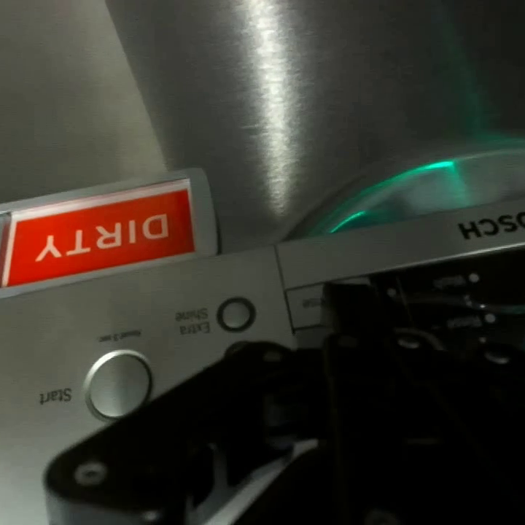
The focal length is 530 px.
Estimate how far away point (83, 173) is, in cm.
25.3
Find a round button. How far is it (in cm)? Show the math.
Location: (119, 380)
Edge pixels: (84, 395), (150, 373)
Apparent size = sqrt((150 - 84)**2 + (395 - 373)**2) = 70 px
True size ~ 2.3 cm
Depth = focal length * true size / apparent size = 530 * 2.3 / 70 = 17.4 cm
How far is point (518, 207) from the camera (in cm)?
19.4
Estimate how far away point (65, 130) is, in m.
0.27
